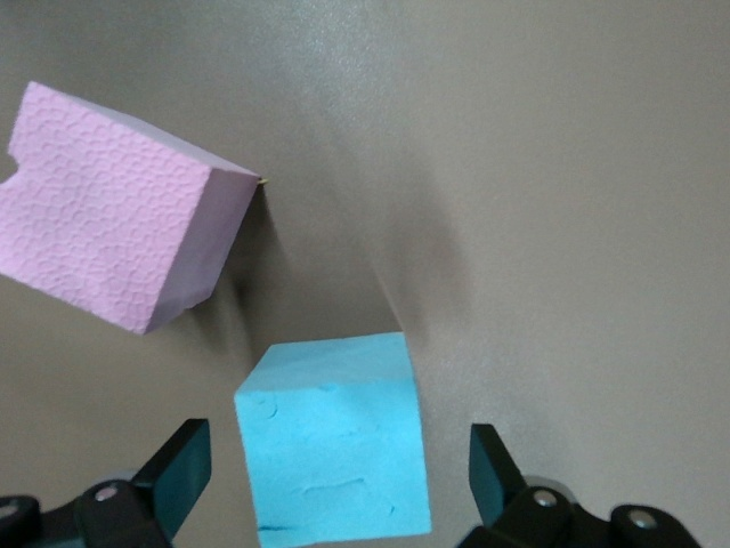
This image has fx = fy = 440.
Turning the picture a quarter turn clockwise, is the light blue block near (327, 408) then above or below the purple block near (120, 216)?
below
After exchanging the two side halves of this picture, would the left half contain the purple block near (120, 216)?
no
